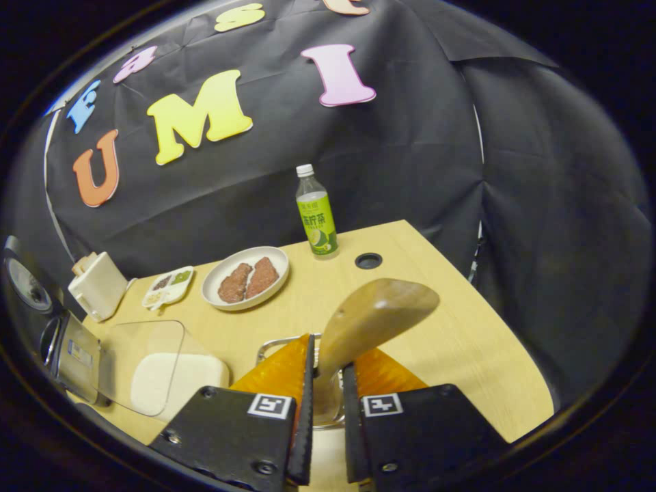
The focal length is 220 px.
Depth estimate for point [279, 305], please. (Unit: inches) roughly 14.0 in
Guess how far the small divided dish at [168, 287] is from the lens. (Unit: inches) roughly 17.8 in
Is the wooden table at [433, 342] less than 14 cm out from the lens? no
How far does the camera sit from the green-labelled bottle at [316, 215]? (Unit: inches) roughly 15.7 in
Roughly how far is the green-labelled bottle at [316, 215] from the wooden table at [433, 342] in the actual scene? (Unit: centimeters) roughly 30.3 cm
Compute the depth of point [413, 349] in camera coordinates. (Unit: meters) roughly 0.221 m
